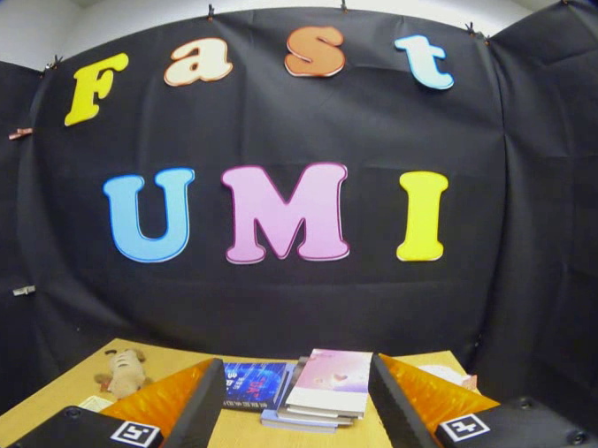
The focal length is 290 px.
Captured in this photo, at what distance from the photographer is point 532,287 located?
72.7cm

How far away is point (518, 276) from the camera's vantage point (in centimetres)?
78.6

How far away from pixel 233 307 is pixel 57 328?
0.822m

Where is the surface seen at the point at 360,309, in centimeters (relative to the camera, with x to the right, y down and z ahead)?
(19.4, 30.6, 85.9)

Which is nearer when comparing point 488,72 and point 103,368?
point 103,368

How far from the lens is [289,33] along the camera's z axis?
0.813m

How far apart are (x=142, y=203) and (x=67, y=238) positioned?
16.60 inches

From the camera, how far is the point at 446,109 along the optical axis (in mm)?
825

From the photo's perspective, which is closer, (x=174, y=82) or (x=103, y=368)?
(x=103, y=368)

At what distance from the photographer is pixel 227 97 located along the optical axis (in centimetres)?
82.7

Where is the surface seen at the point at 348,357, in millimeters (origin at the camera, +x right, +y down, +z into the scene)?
(125, 377, 640)

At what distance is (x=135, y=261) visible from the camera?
880 millimetres

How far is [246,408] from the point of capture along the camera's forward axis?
0.542 m

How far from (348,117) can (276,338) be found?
0.837 m

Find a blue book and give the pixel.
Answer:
[254,383]

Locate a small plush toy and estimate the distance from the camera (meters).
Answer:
[125,372], 0.583 meters

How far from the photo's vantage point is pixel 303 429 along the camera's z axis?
45.6 cm

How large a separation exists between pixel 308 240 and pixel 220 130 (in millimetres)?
476
